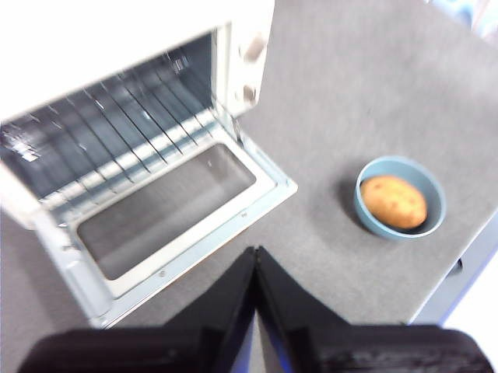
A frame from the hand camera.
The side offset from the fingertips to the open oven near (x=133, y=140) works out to 17.1 cm to the left.
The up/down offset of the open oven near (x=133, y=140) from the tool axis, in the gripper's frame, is 4.1 cm down.
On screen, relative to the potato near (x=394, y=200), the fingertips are lower.
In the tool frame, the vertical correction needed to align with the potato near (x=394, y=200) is 11.3 cm down.
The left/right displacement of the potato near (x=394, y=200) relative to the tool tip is 18.7 cm to the right.
